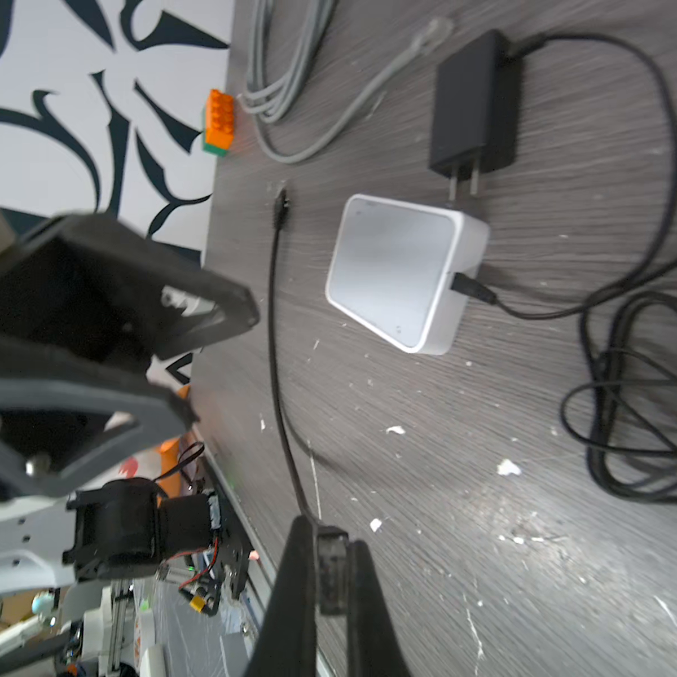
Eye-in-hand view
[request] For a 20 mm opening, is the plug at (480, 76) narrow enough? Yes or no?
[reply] no
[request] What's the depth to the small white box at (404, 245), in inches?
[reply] 8.1 in
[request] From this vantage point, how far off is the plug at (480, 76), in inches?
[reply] 6.7 in
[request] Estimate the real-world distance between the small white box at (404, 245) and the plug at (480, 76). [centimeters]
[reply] 7.8 cm
